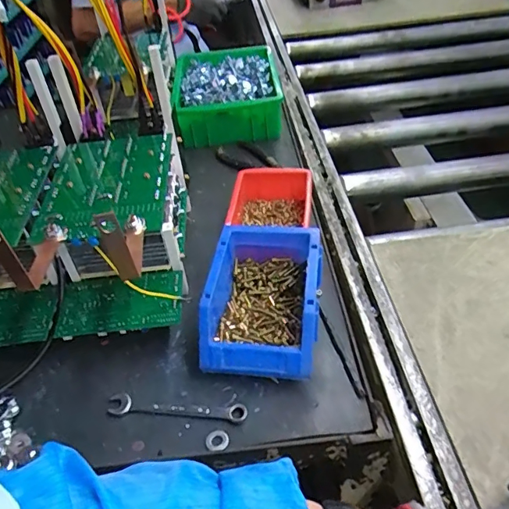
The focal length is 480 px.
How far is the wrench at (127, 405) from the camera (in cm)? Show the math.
Opposite edges: (109, 405), (248, 412)
Physical size across the line of sight: about 12.8 cm
Size in the image = sqrt((248 - 109)^2 + (412 - 405)^2) = 139 px
Depth = focal length * physical size / size in the image = 480 * 12.8 / 139 = 44.2 cm
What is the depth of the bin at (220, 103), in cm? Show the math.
Opposite edges: (171, 96), (283, 96)
Physical size across the line of sight: about 19.7 cm
Size in the image = 283 - 171 = 112 px
Depth = focal length * physical size / size in the image = 480 * 19.7 / 112 = 84.4 cm
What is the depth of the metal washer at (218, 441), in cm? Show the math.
Opposite edges: (205, 441), (229, 441)
Physical size across the line of sight: about 2.1 cm
Size in the image = 229 - 205 = 24 px
Depth = focal length * physical size / size in the image = 480 * 2.1 / 24 = 42.0 cm
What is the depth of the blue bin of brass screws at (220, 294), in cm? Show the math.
Opposite edges: (260, 226), (260, 376)
Physical size across the line of sight: about 15.3 cm
Size in the image = 376 - 226 = 150 px
Depth = focal length * physical size / size in the image = 480 * 15.3 / 150 = 49.0 cm
